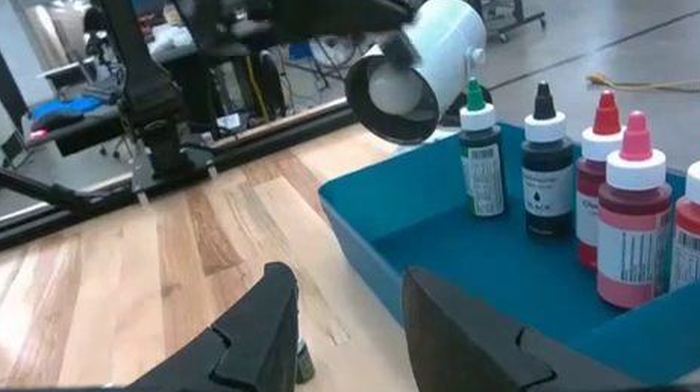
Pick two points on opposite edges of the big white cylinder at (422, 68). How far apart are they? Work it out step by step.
Real span ~ 17.2 cm
Edge pixels: (365, 126), (476, 16)
Apparent span = sqrt((476 - 365)**2 + (126 - 16)**2) = 156 px
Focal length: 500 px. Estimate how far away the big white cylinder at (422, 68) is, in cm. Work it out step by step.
Depth = focal length * real span / apparent span = 500 * 17.2 / 156 = 55.1 cm
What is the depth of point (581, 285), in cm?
33.3
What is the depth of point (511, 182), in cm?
45.3
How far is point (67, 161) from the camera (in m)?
1.13
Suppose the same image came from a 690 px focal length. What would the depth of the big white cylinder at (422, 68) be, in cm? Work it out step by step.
Depth = focal length * real span / apparent span = 690 * 17.2 / 156 = 76.1 cm
